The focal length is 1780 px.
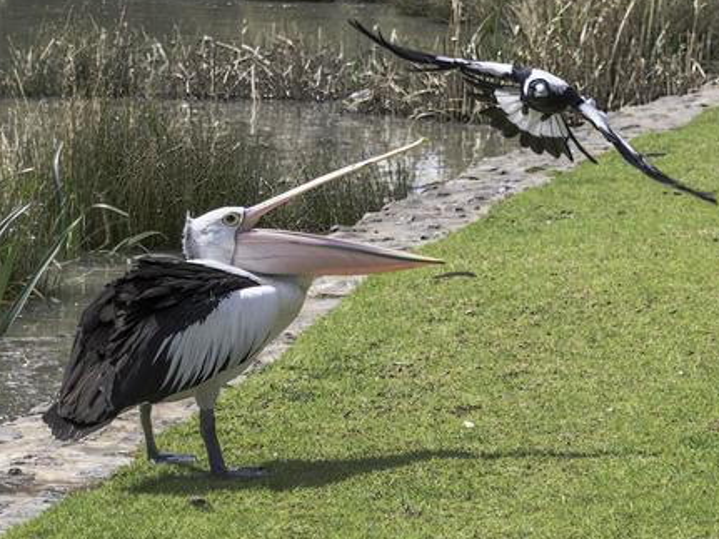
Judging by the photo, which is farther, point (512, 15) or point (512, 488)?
point (512, 15)

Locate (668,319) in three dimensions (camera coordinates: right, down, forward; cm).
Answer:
(131, 21, 758)

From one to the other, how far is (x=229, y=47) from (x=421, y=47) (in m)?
3.46

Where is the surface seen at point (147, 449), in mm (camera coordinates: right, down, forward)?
(-700, 595, 5902)

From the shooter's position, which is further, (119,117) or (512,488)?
(119,117)

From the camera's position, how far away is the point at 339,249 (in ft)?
18.6

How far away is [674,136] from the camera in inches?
474

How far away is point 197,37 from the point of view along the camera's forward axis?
65.0ft

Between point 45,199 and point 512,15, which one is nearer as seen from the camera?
point 45,199

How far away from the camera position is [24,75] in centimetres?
1595

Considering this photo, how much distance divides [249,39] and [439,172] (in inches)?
286

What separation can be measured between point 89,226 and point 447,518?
19.4 ft

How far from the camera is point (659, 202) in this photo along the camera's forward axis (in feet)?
32.7

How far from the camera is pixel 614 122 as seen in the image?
12726 mm

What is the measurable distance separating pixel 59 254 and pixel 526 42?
5.80 m

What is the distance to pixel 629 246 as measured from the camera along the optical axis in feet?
29.5

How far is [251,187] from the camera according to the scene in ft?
37.0

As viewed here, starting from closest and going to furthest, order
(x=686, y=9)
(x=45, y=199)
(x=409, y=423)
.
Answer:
(x=409, y=423) < (x=45, y=199) < (x=686, y=9)

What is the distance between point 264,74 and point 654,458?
11306mm

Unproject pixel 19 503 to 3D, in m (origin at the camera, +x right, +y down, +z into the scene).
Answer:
(-1.07, 0.73, 5.63)

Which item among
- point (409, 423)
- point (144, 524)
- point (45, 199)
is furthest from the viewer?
point (45, 199)

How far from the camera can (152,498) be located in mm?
5574

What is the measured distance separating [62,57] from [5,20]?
7038 millimetres
